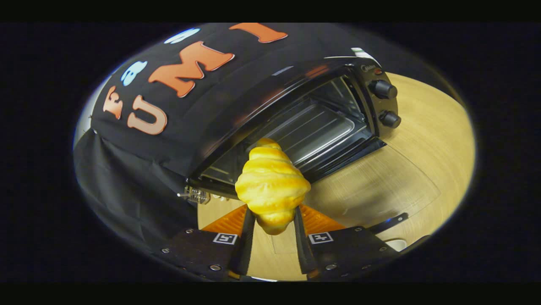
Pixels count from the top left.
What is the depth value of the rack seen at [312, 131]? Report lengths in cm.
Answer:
25.6
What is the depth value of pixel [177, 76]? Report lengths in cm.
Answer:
43.3
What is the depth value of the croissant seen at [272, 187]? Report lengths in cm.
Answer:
11.2
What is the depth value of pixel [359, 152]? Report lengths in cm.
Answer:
21.1
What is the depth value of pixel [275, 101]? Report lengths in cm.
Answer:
14.4
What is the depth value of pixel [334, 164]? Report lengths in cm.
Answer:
23.3
